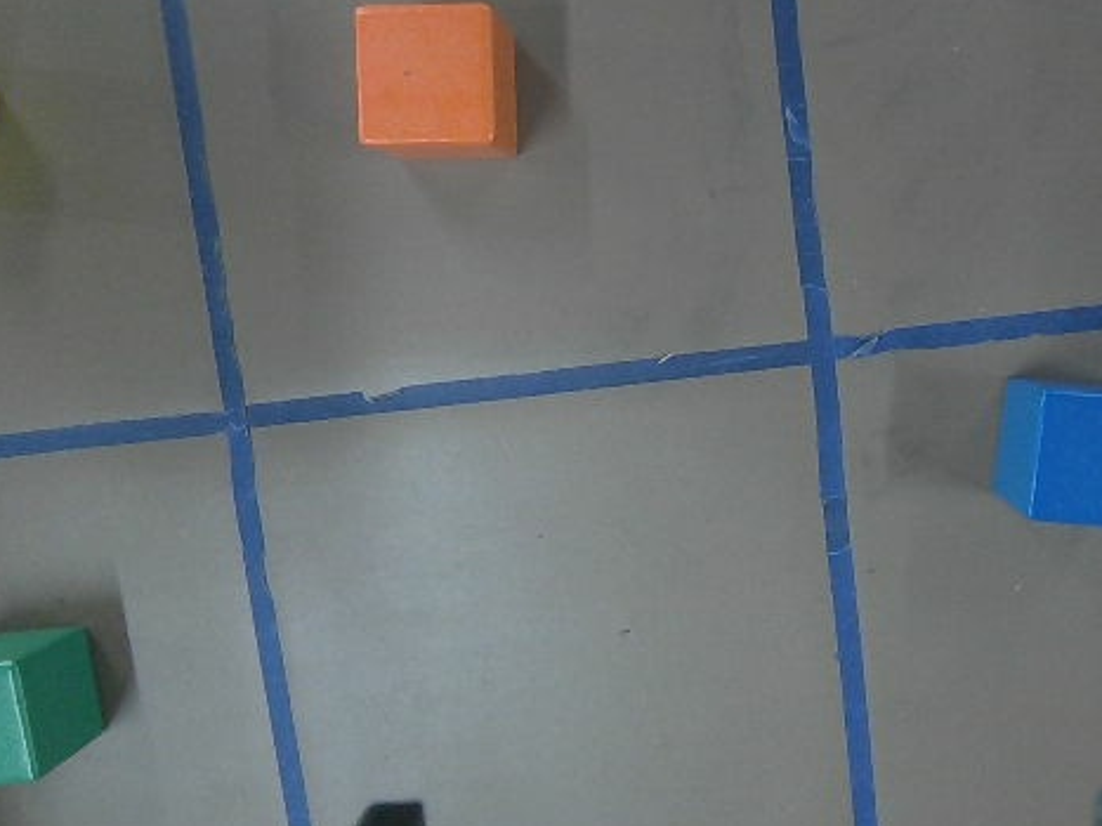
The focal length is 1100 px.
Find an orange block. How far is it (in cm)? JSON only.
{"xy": [435, 60], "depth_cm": 38.9}
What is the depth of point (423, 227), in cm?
44.6
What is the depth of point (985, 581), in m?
0.457
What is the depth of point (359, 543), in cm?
46.4
